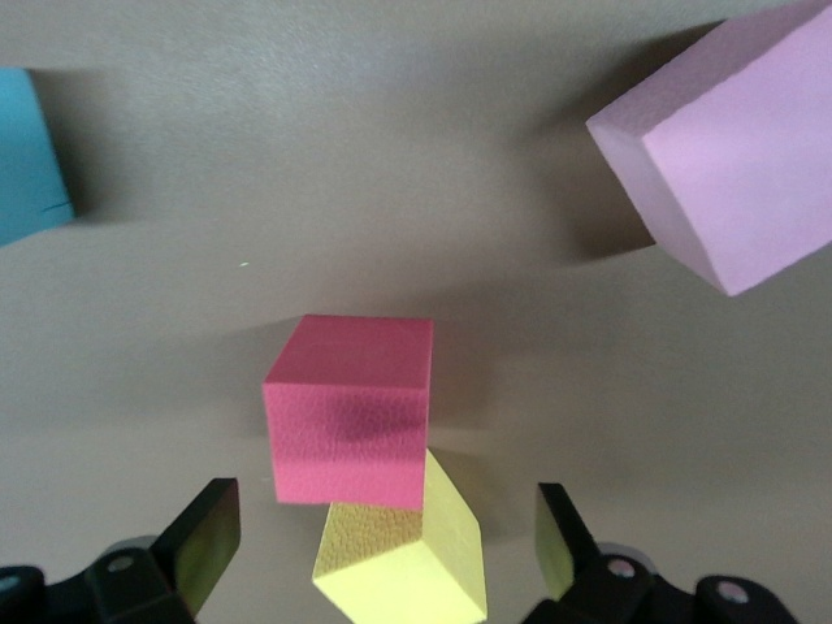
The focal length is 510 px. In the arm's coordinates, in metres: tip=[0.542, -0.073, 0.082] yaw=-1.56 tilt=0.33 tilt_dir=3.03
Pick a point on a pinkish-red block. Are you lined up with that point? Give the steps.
Pinkish-red block: at (350, 408)
Where the gripper would land: (396, 447)
Offset right in the image ≈ -0.017 m
Offset up in the image ≈ 0.018 m
Image right, in the arm's axes = (cos(yaw), sin(yaw)) = (cos(-1.56), sin(-1.56)) = (0.011, -1.000)
Image up, in the arm's axes = (-sin(yaw), cos(yaw)) = (1.000, 0.011)
Move = offset right * image right + offset up * image up = -0.017 * (0.011, -1.000) + 0.018 * (1.000, 0.011) = (0.018, 0.017) m
Goal = tip + move = (0.542, -0.073) + (0.018, 0.017) = (0.560, -0.056) m
Distance to move = sqrt(0.018^2 + 0.017^2) = 0.025 m
Lined up (within 0.02 m)? 0.025 >= 0.02, so no
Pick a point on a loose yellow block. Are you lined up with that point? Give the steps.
Loose yellow block: at (403, 560)
Where the gripper would land: (396, 447)
Offset right in the image ≈ 0.000 m
Offset up in the image ≈ -0.062 m
Image right, in the arm's axes = (cos(yaw), sin(yaw)) = (cos(-1.56), sin(-1.56)) = (0.011, -1.000)
Image up, in the arm's axes = (-sin(yaw), cos(yaw)) = (1.000, 0.011)
Move = offset right * image right + offset up * image up = 0.000 * (0.011, -1.000) + (-0.062) * (1.000, 0.011) = (-0.062, -0.001) m
Goal = tip + move = (0.542, -0.073) + (-0.062, -0.001) = (0.480, -0.074) m
Distance to move = sqrt((-0.062)^2 + (-0.001)^2) = 0.062 m
Lined up (within 0.02 m)? 0.062 >= 0.02, so no
